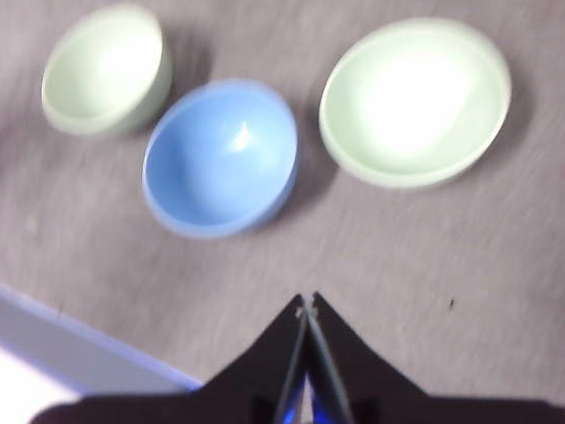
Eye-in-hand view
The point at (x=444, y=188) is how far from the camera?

0.364 m.

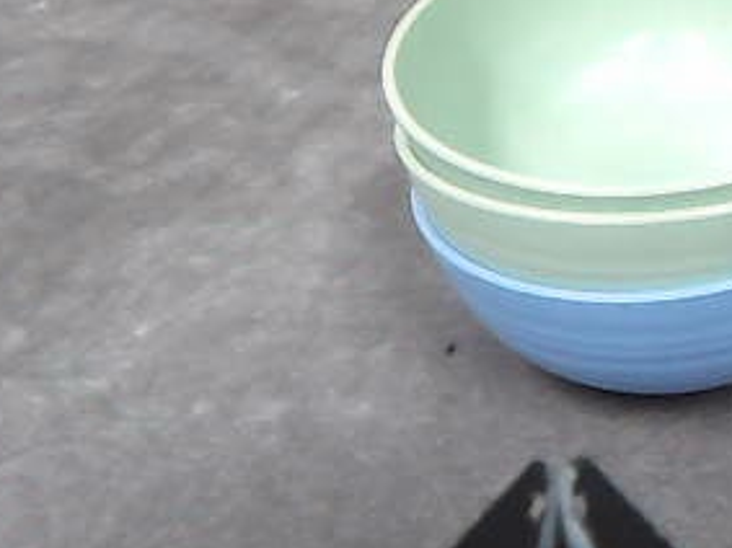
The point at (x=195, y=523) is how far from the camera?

0.316 m.

